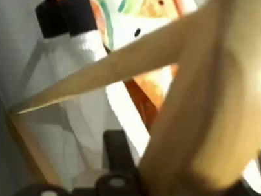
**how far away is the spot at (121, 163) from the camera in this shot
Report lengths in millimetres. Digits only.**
143

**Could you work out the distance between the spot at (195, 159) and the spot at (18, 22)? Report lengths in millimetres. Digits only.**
420

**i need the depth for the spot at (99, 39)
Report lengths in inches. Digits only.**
13.5

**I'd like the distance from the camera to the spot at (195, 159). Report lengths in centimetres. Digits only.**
10.6

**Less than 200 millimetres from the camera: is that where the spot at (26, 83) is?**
no

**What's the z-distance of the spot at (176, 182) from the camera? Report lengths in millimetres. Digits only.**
114

